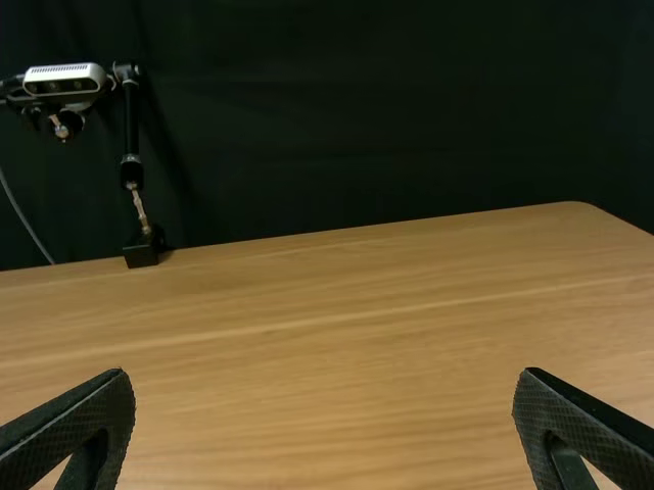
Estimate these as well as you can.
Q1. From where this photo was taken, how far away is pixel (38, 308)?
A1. 51.3 cm

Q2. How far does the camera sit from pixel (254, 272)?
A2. 54.0 cm

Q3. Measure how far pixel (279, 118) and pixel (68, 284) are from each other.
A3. 40.6 cm

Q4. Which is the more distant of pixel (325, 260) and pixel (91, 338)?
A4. Pixel (325, 260)

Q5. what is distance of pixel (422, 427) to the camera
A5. 29.7 cm

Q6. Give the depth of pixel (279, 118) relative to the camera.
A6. 65.4 cm

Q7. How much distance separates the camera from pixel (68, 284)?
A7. 56.6 cm

